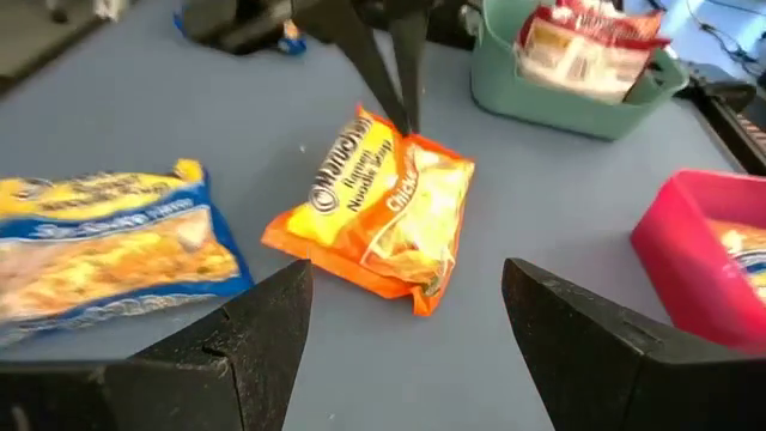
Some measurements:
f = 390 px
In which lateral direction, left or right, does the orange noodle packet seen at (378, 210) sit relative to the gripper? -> left
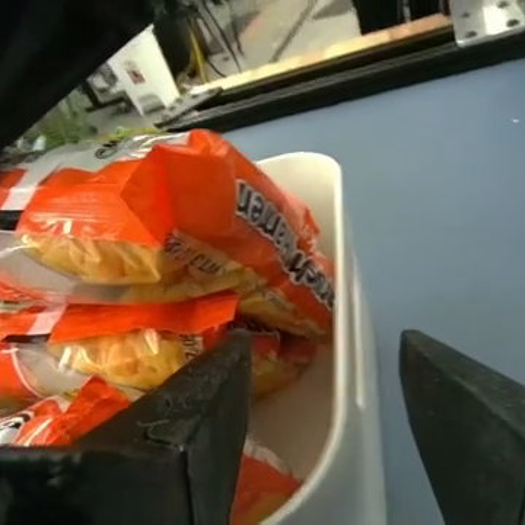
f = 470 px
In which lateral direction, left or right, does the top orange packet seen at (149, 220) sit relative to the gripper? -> left
